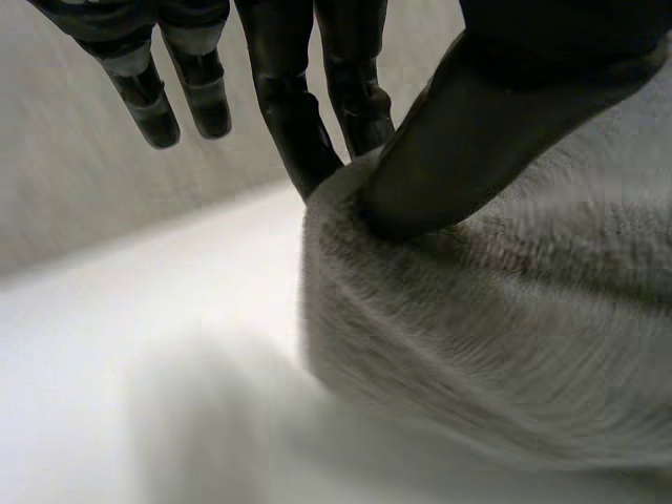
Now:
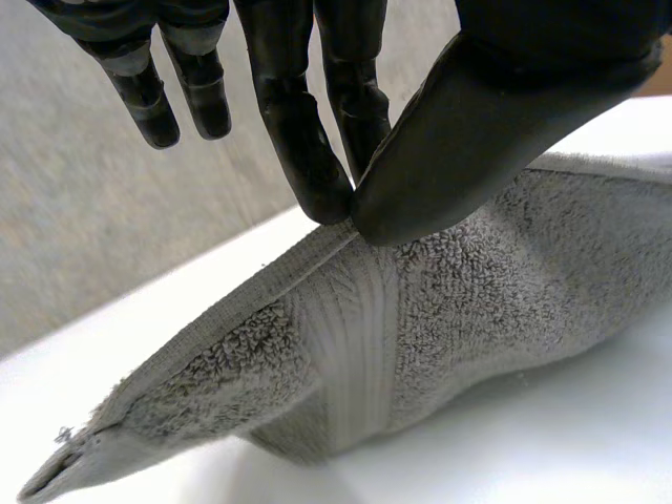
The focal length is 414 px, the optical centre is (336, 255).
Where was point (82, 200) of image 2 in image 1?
[0, 161]
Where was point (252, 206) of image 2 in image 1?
[213, 193]
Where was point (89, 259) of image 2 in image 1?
[5, 233]
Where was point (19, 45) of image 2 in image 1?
out of view
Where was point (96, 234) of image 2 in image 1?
[15, 204]
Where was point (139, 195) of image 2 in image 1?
[75, 165]
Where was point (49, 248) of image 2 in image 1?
out of view
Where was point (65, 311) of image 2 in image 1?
out of view
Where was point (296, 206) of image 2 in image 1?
[264, 199]
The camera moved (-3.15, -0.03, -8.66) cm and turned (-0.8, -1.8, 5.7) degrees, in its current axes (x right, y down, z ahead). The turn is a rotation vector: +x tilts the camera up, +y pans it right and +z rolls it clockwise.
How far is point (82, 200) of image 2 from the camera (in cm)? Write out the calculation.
Same point in image 1: (0, 161)
Lens distortion: small
With the camera's turn undone = (0, 161) rotated by (0.8, 1.8, -5.7) degrees = (12, 190)
Shift in x = 12 - 82 = -70 px
Pixels from centre = 12 - 336 = -324 px
Depth = (focal length × move right - pixels from centre × move ahead) / shift = (414 × (-3.15) - (-324) × (-8.66)) / (-70) = (-1304.1 - 2805.84) / (-70) = -4109.94 / (-70) = 58.7 cm
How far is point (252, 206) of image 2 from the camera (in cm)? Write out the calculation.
Same point in image 1: (213, 193)
Lens distortion: small
With the camera's turn undone = (213, 193) rotated by (0.8, 1.8, -5.7) degrees = (221, 199)
Shift in x = 221 - 252 = -31 px
Pixels from centre = 221 - 336 = -115 px
Depth = (focal length × move right - pixels from centre × move ahead) / shift = (414 × (-3.15) - (-115) × (-8.66)) / (-31) = (-1304.1 - 995.9) / (-31) = -2300 / (-31) = 74.2 cm
